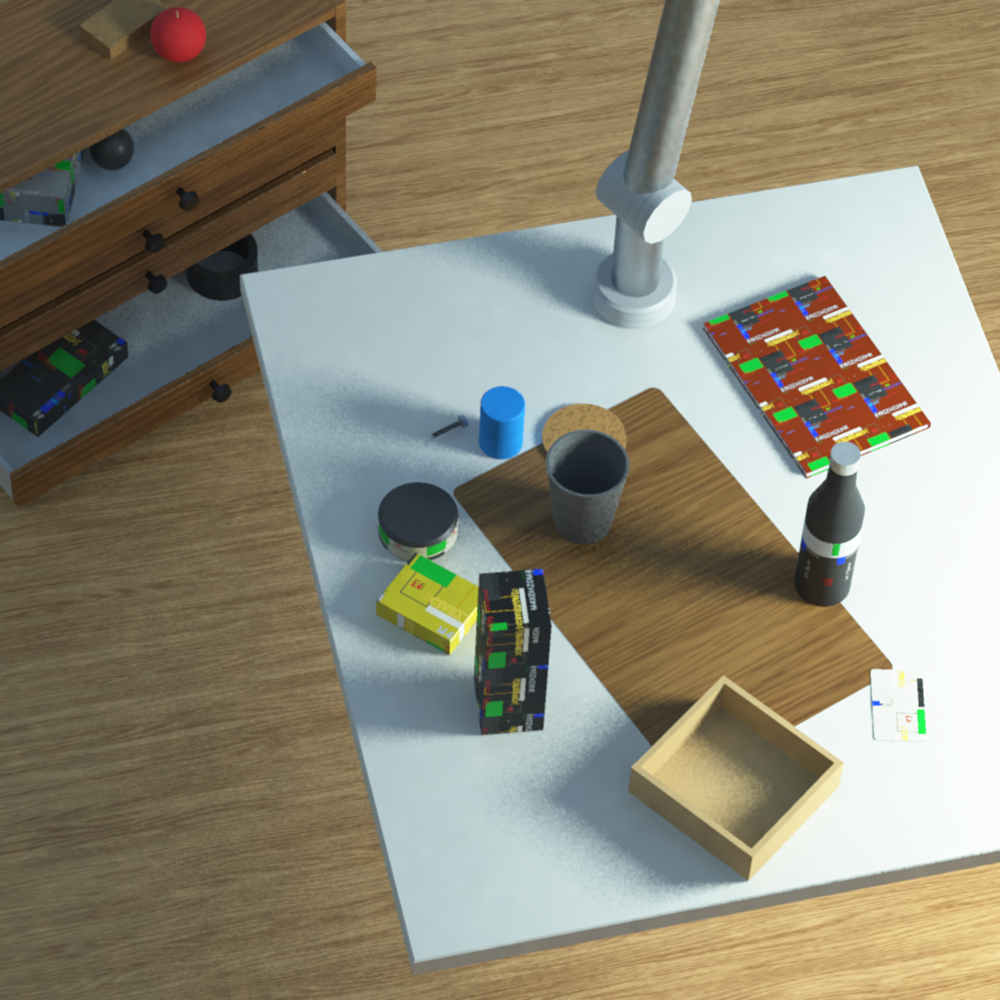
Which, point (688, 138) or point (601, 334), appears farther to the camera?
point (688, 138)

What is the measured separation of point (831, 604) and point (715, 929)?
730 mm

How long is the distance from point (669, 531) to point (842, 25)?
162.2cm

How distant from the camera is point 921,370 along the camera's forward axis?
13.627 feet

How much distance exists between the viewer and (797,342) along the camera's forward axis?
13.641 ft

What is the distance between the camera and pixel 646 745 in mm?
3857

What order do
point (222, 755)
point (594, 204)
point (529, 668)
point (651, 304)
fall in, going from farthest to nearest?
1. point (594, 204)
2. point (222, 755)
3. point (651, 304)
4. point (529, 668)

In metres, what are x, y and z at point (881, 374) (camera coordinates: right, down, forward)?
(0.418, -0.138, 4.136)

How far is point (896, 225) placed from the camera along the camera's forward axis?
168.27 inches

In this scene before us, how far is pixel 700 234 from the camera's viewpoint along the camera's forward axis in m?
4.257

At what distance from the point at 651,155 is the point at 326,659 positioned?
1.044 metres

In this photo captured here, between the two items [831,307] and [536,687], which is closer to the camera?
[536,687]

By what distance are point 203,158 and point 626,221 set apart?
2.742 ft

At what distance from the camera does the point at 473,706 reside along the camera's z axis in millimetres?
3878

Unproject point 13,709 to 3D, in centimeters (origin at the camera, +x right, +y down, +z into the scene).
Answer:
(-60.8, 26.2, 471.0)

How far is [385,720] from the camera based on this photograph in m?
3.864

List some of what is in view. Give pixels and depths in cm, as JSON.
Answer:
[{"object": "book", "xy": [815, 374], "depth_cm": 413.3}, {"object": "tray", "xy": [735, 777], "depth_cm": 383.4}]

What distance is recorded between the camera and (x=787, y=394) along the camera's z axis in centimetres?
411.5
